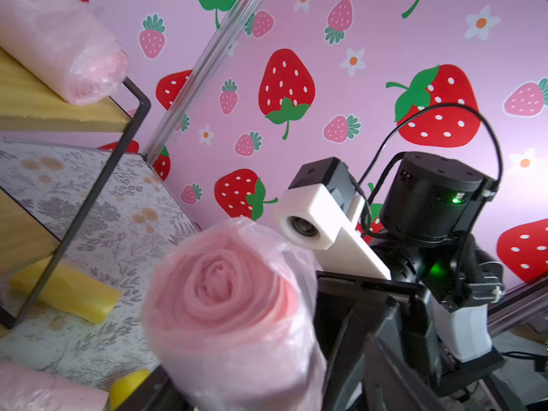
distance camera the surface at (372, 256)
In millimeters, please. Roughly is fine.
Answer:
153 mm.
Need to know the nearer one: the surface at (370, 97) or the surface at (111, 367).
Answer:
The surface at (111, 367).
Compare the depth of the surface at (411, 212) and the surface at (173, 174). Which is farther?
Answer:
The surface at (173, 174).
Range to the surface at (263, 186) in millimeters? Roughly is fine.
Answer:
705 mm.
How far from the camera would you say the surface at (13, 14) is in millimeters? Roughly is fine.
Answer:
150 mm.
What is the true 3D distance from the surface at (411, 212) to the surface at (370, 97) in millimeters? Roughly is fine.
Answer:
480 mm.
